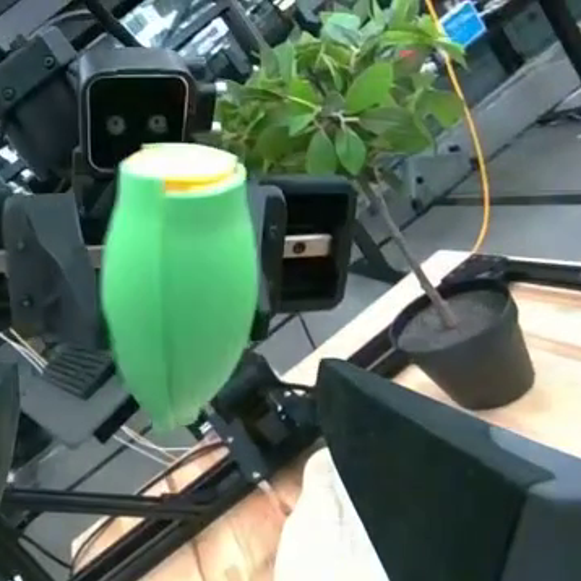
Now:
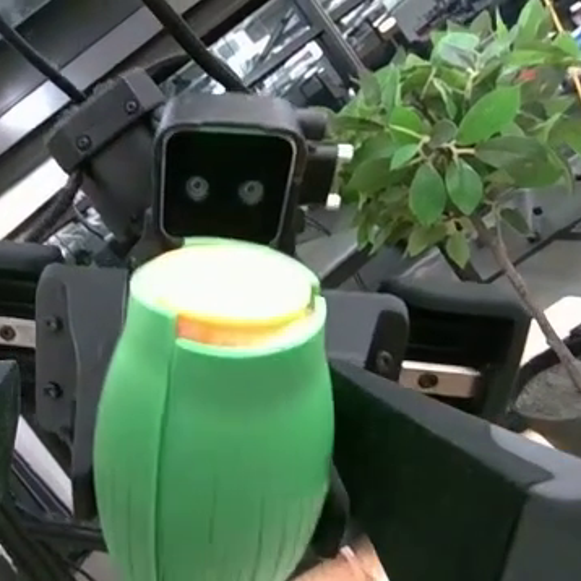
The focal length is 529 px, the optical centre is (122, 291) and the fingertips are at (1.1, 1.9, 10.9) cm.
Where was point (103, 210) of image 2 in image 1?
[26, 154]
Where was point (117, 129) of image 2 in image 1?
[37, 82]
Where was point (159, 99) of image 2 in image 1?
[73, 55]
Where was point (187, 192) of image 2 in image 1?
[108, 129]
